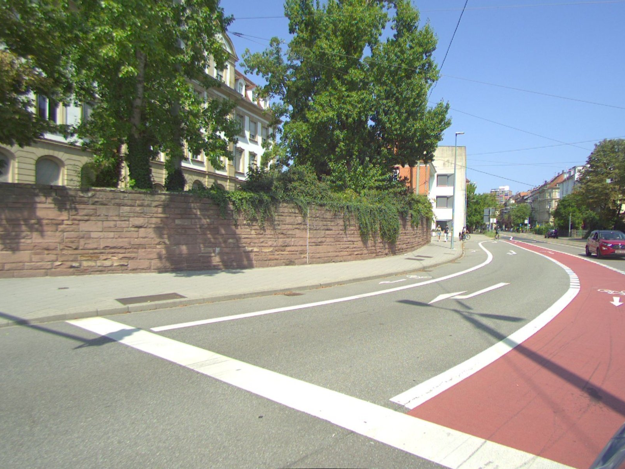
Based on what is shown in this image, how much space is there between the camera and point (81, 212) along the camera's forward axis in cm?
1070

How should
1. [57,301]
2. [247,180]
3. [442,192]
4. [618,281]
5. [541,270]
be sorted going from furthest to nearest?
[442,192] → [247,180] → [541,270] → [618,281] → [57,301]

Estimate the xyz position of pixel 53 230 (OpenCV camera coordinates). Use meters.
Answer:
(-6.83, -0.09, 10.45)

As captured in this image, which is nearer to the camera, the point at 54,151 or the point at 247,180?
the point at 247,180

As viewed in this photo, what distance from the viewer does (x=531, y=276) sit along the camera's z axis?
42.6 feet

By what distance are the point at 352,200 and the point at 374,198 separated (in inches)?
95.9

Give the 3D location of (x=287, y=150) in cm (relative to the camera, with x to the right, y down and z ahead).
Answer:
(-185, -615, 2941)

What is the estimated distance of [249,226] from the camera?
43.7 ft

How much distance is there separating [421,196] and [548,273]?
1912cm

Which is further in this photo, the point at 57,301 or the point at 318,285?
the point at 318,285

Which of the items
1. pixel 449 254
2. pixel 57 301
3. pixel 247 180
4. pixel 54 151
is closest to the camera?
pixel 57 301

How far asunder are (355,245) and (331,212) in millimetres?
2173

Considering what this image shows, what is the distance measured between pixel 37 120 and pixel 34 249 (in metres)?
3.18

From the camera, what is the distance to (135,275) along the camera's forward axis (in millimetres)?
10752

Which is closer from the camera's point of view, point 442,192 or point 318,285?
point 318,285

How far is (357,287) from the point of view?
1056 centimetres

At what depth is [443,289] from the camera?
397 inches

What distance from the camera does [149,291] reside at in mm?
8762

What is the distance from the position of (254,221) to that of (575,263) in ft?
49.3

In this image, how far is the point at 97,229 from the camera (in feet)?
35.8

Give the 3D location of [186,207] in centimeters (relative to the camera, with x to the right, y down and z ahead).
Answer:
(-388, -81, 1208)

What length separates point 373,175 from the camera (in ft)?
81.7

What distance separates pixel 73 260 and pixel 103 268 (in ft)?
2.39
